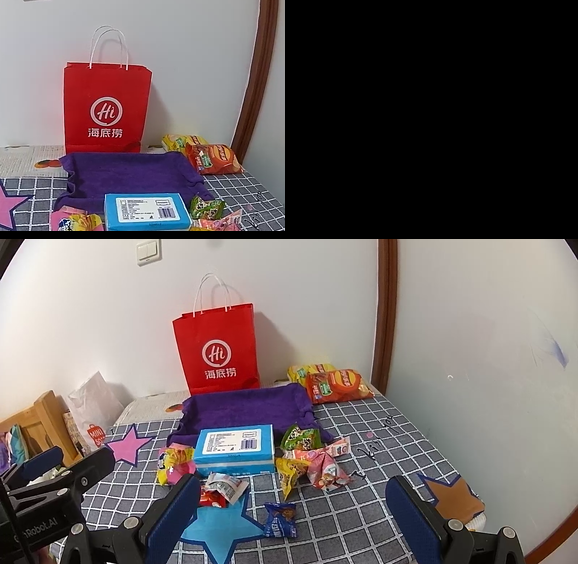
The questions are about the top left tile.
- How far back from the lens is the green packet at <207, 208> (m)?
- 0.412m
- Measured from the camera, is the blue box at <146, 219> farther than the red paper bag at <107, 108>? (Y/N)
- N
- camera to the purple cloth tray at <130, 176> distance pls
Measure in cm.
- 56.7cm
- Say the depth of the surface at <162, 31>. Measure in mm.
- 680mm
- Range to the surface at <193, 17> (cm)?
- 68.9cm
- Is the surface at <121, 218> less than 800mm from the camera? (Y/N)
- Y
